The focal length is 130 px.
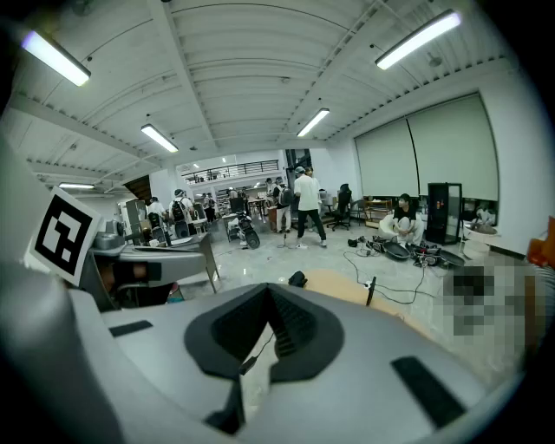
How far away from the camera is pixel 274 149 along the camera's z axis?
369.5cm

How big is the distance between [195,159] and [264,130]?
205.4cm

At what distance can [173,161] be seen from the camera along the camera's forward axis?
303.0cm

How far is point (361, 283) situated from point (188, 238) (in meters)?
2.140

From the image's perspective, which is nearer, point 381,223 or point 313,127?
point 381,223

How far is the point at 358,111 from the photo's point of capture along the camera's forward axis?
2151mm

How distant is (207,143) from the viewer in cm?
287.3

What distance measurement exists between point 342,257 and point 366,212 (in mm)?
2138

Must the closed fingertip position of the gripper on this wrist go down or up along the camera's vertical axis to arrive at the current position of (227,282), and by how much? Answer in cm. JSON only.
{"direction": "down", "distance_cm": 80.5}

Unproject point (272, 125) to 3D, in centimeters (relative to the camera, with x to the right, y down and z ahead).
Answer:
(1.0, -228.1, 268.5)

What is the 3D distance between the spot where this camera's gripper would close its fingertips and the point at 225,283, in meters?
1.917

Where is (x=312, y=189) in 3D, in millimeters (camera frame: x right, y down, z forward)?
(765, -620, 2396)

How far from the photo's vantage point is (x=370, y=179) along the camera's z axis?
306.7 cm

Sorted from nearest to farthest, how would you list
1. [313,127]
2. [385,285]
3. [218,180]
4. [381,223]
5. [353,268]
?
1. [385,285]
2. [353,268]
3. [381,223]
4. [313,127]
5. [218,180]

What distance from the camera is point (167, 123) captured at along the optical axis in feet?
5.327

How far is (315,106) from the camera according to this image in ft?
6.635

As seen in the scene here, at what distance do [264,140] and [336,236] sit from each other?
3.211 metres

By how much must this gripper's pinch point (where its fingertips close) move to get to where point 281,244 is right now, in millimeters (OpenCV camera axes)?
(202, 444, 2697)

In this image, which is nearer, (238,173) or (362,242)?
(362,242)

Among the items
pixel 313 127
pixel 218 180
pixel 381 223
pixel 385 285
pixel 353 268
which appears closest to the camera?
pixel 385 285

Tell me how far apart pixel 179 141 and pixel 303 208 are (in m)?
3.136

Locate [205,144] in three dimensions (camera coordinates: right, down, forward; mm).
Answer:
(-1706, -2001, 2883)

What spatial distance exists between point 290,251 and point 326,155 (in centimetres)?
378.3

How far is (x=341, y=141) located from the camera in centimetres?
342.4

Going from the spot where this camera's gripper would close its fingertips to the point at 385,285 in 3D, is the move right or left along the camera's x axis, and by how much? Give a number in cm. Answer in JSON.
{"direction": "right", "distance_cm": 122.0}

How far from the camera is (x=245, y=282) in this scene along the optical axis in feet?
5.547

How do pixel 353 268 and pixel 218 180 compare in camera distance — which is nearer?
pixel 353 268
